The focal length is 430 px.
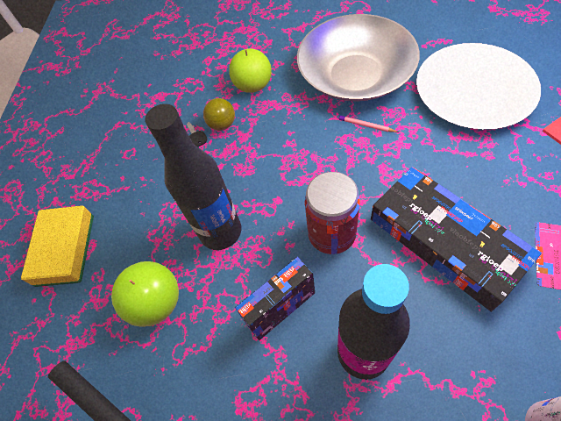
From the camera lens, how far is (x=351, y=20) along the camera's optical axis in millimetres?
710

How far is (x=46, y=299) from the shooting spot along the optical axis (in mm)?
561

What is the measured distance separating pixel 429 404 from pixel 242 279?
25.6cm

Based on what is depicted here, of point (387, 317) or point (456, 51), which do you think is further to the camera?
point (456, 51)

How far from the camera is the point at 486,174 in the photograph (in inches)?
22.93

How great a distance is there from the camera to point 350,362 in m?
0.420

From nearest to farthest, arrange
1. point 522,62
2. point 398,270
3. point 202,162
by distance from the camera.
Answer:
point 398,270, point 202,162, point 522,62

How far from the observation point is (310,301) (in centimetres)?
52.2

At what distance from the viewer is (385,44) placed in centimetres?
70.2

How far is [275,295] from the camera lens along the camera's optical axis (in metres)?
0.458

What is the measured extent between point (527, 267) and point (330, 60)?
0.439 m

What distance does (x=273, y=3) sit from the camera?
2.654 ft

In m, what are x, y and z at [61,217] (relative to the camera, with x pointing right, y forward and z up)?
(-0.301, 0.585, -0.009)

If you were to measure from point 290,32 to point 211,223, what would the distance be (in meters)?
0.435

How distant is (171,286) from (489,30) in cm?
65.6

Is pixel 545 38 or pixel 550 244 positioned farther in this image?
pixel 545 38

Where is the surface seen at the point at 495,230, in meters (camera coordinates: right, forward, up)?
(0.253, 0.499, -0.023)
